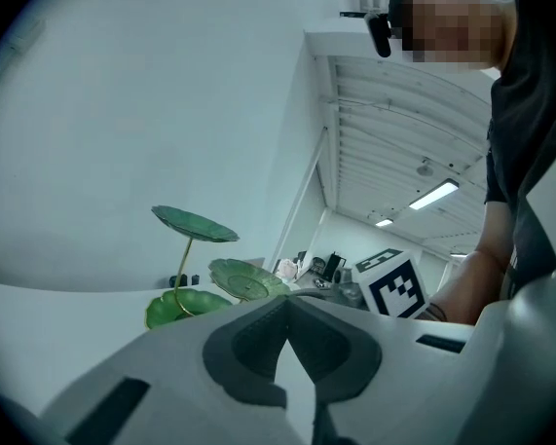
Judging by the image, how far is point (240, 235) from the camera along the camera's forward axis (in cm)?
96.3

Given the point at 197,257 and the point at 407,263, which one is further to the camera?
the point at 197,257

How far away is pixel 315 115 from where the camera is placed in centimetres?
128.6

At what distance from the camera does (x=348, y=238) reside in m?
4.860

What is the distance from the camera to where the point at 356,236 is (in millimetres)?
4784

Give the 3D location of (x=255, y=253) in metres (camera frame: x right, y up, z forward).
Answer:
(-0.193, -0.267, 1.242)

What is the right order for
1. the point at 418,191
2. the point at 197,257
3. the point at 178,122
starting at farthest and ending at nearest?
the point at 418,191, the point at 197,257, the point at 178,122

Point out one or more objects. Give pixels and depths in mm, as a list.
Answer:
- stand (246,278): 371 mm

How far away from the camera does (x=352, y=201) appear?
13.757ft

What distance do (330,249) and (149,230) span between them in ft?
17.022

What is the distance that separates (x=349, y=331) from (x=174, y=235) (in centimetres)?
67.1

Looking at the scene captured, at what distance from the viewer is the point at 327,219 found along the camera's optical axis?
5132 millimetres

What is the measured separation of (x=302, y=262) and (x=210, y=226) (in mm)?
4318

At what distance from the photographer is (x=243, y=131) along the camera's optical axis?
2.164 ft

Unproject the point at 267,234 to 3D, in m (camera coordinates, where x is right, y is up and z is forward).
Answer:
(-0.097, -0.105, 1.321)

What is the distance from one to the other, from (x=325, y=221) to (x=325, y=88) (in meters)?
4.413

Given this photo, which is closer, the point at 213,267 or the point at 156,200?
the point at 213,267

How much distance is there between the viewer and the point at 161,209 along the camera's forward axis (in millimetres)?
235
